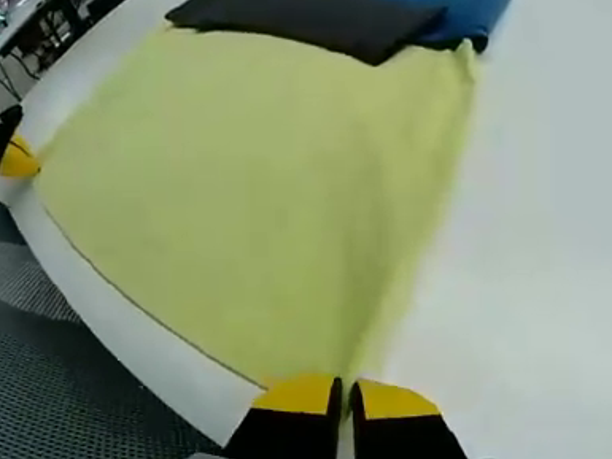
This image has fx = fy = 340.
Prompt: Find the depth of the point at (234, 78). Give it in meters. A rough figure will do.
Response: About 0.23m.

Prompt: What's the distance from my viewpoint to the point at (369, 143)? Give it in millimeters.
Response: About 170mm.

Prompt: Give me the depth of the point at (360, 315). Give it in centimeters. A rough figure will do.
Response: About 13cm.

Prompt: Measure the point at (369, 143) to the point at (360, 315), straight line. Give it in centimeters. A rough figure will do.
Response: About 9cm.

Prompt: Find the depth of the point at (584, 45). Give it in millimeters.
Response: About 180mm.

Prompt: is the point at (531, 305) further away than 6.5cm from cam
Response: Yes.

